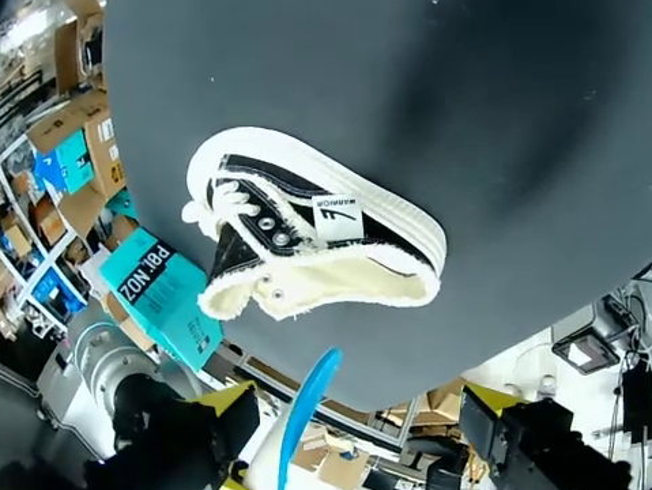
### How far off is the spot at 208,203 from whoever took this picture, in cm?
26.4 cm.

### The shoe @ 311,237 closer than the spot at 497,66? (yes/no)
No.

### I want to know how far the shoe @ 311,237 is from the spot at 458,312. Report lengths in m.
0.188 m.

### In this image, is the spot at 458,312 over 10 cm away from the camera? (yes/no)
Yes.

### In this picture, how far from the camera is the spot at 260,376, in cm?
131.9 cm.

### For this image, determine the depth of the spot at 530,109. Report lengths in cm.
13.2 cm.

